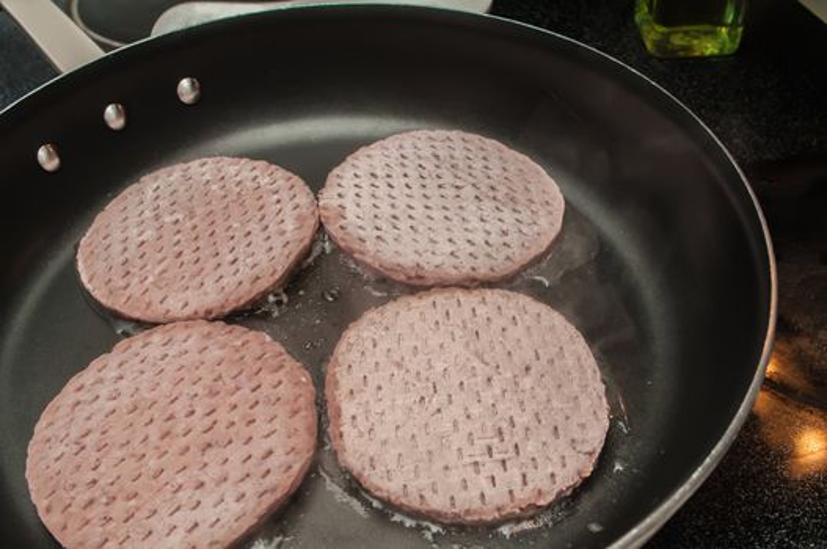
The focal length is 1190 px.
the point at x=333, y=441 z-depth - 0.441 m
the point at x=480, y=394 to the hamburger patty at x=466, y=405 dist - 0.007 m
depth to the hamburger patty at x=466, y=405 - 0.444 m
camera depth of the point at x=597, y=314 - 0.488 m
